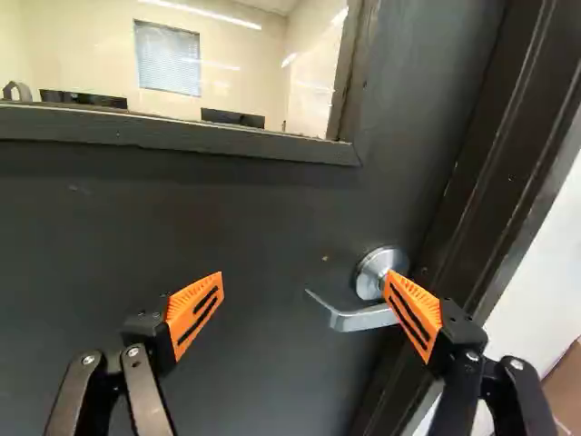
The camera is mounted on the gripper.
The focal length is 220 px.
(1) depth of pixel column 376, row 352
A rough figure will do.
Solution: roughly 15 in
(2) Which of these is closer to the viewer: pixel column 155, row 217 or pixel column 231, row 422?
Solution: pixel column 155, row 217
(3) How much distance separates the camera from pixel column 438, row 391? A rough figure will do.
Solution: roughly 13 in
(4) Checking: how far is pixel column 456, row 216 from my camera right now? A rough figure will do.
Solution: roughly 11 in
